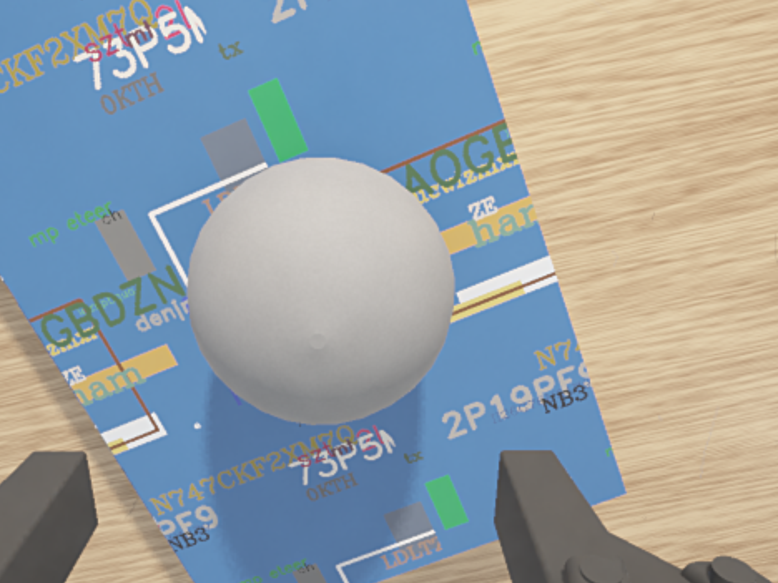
Operator: alignment move for the ball at (320, 291)? Give it in metres.
Robot: right 0.00; up 0.02
Operator: Is the gripper going to be short of the book at (203, 87) even after moving 0.066 m in the direction it points? Reply YES or NO.
Robot: YES
Operator: what correction lines the end effector up with the book at (203, 87)? horizontal and vertical
Give it in metres.
Robot: left 0.03; up 0.06
Operator: After a 0.022 m push forward along its pointing axis, is the end effector still shy of the ball at (320, 291)? Reply YES or NO.
Robot: YES
